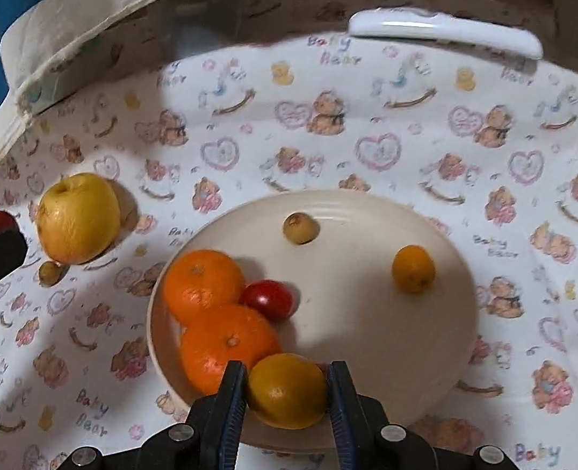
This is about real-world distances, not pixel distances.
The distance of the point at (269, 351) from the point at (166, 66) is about 23 centimeters.
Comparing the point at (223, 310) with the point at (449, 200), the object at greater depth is the point at (449, 200).
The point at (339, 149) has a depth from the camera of 26 centimeters.
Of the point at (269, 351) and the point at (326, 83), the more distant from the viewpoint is the point at (326, 83).
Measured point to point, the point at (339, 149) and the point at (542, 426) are 24 centimeters apart.
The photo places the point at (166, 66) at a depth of 23 centimeters.
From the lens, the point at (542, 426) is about 12 centimeters away.
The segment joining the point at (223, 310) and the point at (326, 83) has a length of 17 centimeters.
